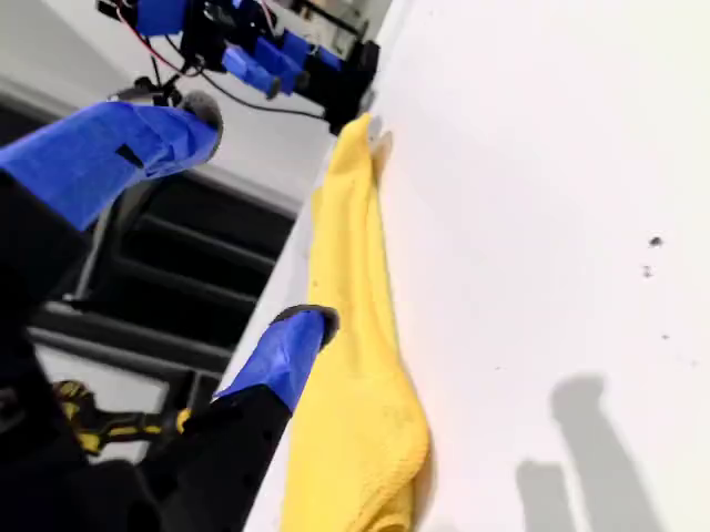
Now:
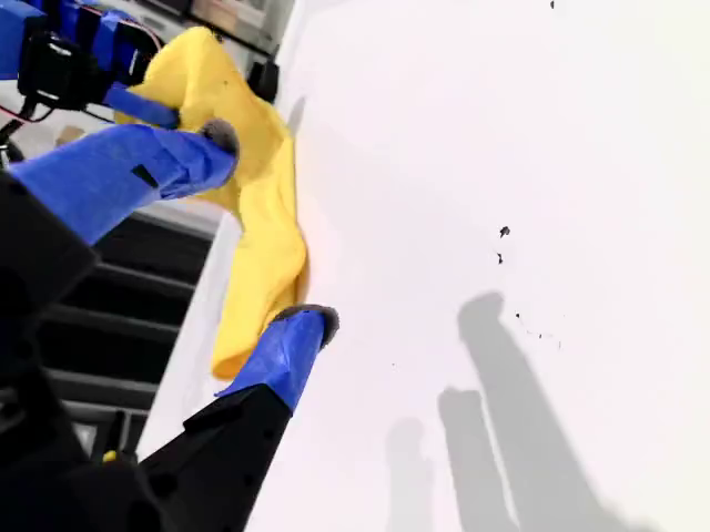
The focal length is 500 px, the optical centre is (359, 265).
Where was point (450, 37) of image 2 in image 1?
[594, 27]
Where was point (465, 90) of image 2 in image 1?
[609, 86]
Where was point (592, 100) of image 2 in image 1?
out of view
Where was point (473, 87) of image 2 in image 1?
[620, 83]
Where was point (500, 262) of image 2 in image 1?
[643, 275]
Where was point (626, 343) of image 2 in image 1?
out of view
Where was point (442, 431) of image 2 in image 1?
[556, 444]
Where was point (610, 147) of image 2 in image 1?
out of view
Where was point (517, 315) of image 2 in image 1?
[660, 335]
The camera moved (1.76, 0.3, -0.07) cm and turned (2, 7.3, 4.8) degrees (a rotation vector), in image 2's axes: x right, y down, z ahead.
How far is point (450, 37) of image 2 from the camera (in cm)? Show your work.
In image 1: (594, 27)
Lens distortion: small
Corrected for the turn = (594, 27) rotated by (-2, -7.3, -4.8) degrees = (499, 43)
Disparity in x = 499 − 450 = 49 px
Pixels from centre = 499 − 359 = 140 px
Depth = (focal length × move right − pixels from centre × move ahead) ÷ disparity = (500 × 1.76 − 140 × (-0.07)) ÷ 49 = (880 − (-9.8)) ÷ 49 = 889.8 ÷ 49 = 18.2 cm
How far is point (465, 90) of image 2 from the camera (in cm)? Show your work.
In image 1: (609, 86)
Lens distortion: small
Corrected for the turn = (609, 86) rotated by (-2, -7.3, -4.8) degrees = (518, 98)
Disparity in x = 518 − 465 = 53 px
Pixels from centre = 518 − 359 = 159 px
Depth = (focal length × move right − pixels from centre × move ahead) ÷ disparity = (500 × 1.76 − 159 × (-0.07)) ÷ 53 = (880 − (-11.13)) ÷ 53 = 891.13 ÷ 53 = 16.8 cm
